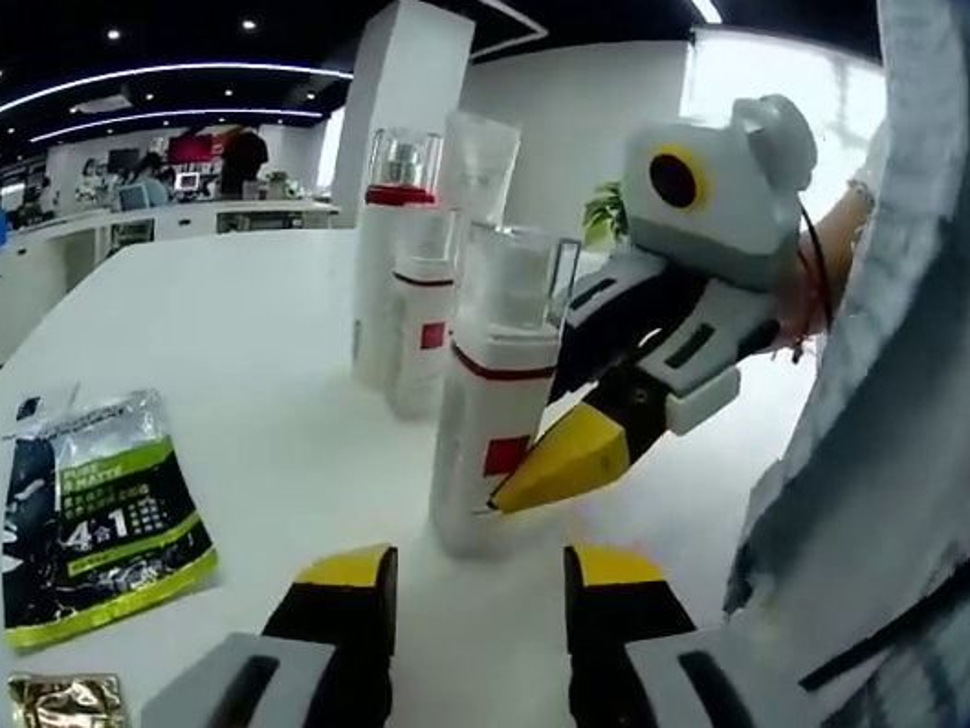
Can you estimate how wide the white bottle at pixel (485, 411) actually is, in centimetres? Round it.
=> 3 centimetres
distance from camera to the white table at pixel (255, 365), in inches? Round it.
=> 10 inches
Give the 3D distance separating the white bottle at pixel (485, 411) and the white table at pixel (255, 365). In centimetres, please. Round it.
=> 21 centimetres
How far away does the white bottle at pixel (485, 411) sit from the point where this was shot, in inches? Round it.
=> 4 inches
